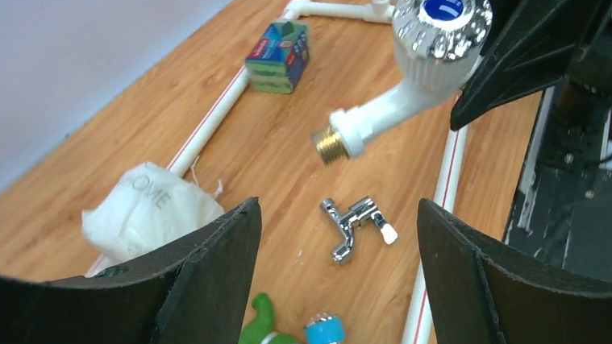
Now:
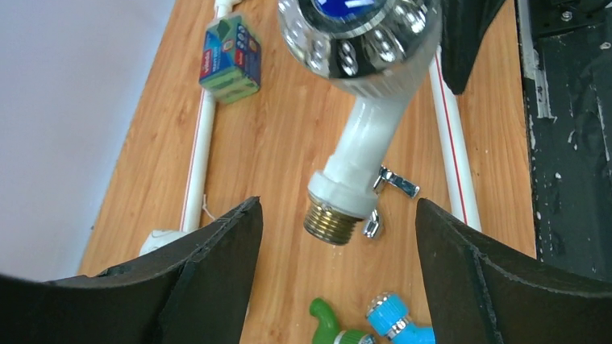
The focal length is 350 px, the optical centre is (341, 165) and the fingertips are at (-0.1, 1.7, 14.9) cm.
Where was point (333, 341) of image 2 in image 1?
[263, 337]
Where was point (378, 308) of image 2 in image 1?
[320, 323]
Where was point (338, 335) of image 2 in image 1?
[270, 334]
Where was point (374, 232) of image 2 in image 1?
[342, 257]
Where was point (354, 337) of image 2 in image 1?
[286, 340]
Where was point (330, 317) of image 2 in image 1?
[269, 315]
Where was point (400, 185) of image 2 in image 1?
[381, 228]
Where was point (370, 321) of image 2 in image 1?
[307, 332]
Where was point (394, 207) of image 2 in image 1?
[368, 244]
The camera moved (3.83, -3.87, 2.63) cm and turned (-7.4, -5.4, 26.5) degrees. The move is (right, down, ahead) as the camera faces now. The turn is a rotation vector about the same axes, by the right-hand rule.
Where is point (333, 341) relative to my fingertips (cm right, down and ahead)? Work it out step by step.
Match in image 1: (263, 337)
Lens distortion: small
Corrected for the turn = (263, 337) rotated by (7.4, 5.4, -26.5) degrees = (369, 293)
Disparity in y = 293 − 341 = -48 px
Pixels from centre = 293 − 165 = 128 px
Depth = (focal length × move down − pixels from centre × move ahead) ÷ disparity = (350 × (-3.87) − 128 × 2.63) ÷ (-48) = (-1354.5 − 336.64) ÷ (-48) = -1691.14 ÷ (-48) = 35.2 cm
Right of the camera ≈ -0.8 cm
Down from the camera ≈ 17.9 cm
From the fingertips = (right, down, depth) − fingertips = (-0.8, 17.9, 35.2) − (-0.1, 1.7, 14.9) = (-0.7, 16.2, 20.3) cm
Would closing now pinch that exact spot? no
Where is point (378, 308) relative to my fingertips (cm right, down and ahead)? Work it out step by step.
Match in image 1: (320, 323)
Lens distortion: small
Corrected for the turn = (320, 323) rotated by (7.4, 5.4, -26.5) degrees = (412, 260)
Disparity in y = 260 − 308 = -48 px
Pixels from centre = 260 − 165 = 95 px
Depth = (focal length × move down − pixels from centre × move ahead) ÷ disparity = (350 × (-3.87) − 95 × 2.63) ÷ (-48) = (-1354.5 − 249.85) ÷ (-48) = -1604.35 ÷ (-48) = 33.4 cm
Right of the camera = (x − centre x) × depth ÷ focal length = (378 − 341) × 33.4 ÷ 350 = 3.5 cm
Down from the camera = (y − centre y) × depth ÷ focal length = (308 − 165) × 33.4 ÷ 350 = 13.6 cm
From the fingertips = (right, down, depth) − fingertips = (3.5, 13.6, 33.4) − (-0.1, 1.7, 14.9) = (3.6, 11.9, 18.5) cm
Would closing now pinch that exact spot? no
